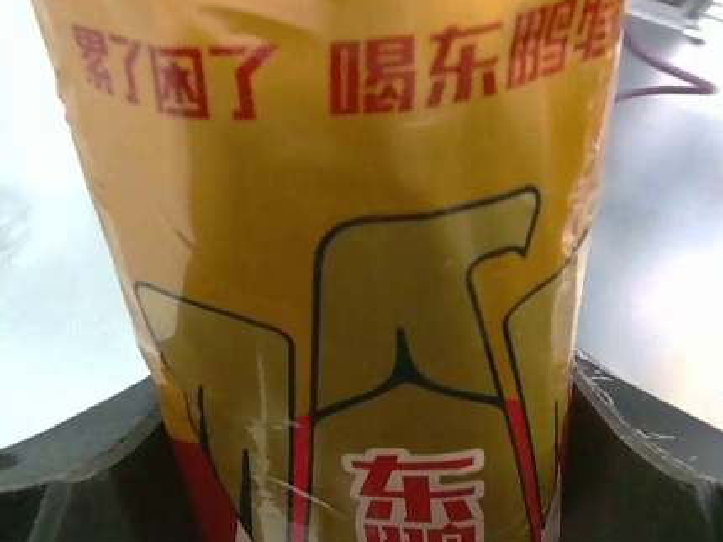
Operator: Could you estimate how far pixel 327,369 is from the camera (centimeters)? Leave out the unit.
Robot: 7.4
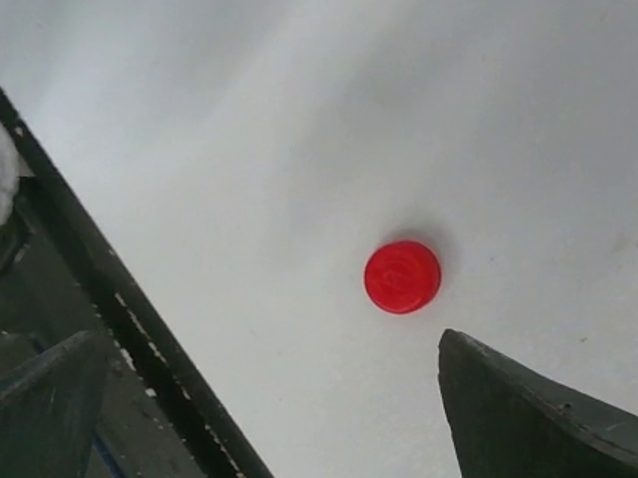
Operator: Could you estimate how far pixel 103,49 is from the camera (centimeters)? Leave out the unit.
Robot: 34.3
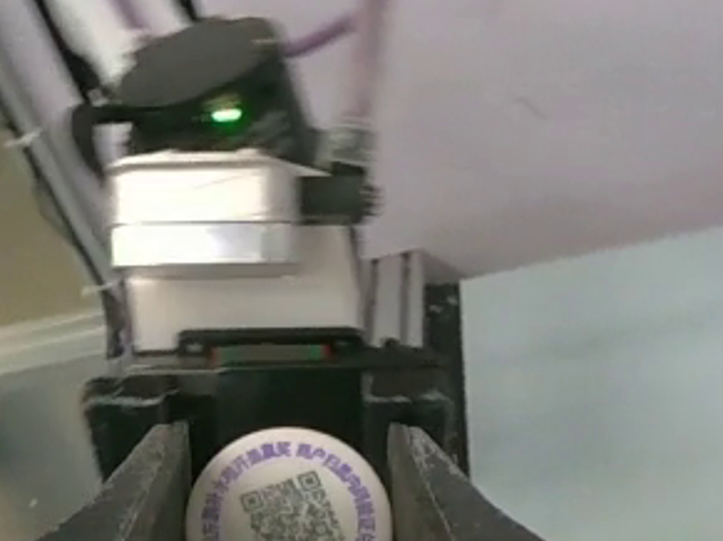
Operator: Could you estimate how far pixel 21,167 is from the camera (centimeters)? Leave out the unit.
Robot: 85.1
